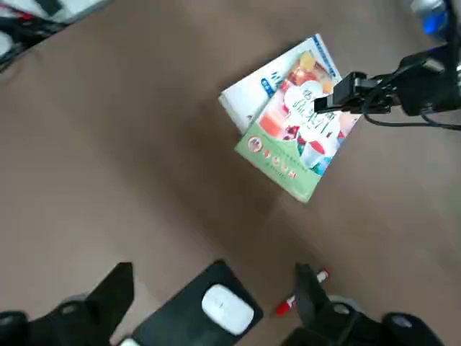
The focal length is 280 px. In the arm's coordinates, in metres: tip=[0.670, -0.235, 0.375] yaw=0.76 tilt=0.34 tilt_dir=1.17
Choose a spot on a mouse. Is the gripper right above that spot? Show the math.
Mouse: pixel (227, 308)
Spot straight below the gripper: (167, 206)
Offset right in the picture ≈ 0.108 m
Offset up in the picture ≈ -0.195 m
Picture right, in the arm's axes = (cos(yaw), sin(yaw)) = (cos(0.76), sin(0.76)) = (0.725, 0.689)
Picture up, in the arm's axes = (-sin(yaw), cos(yaw)) = (-0.689, 0.725)
Move = offset right · picture right + offset up · picture up = 0.108 · (0.725, 0.689) + (-0.195) · (-0.689, 0.725) = (0.213, -0.067) m
Goal = tip + move = (0.670, -0.235) + (0.213, -0.067) = (0.883, -0.302) m
Distance to move = √(0.213² + (-0.067)²) = 0.223 m
Lined up (within 0.02 m)? 0.223 ≥ 0.02, so no
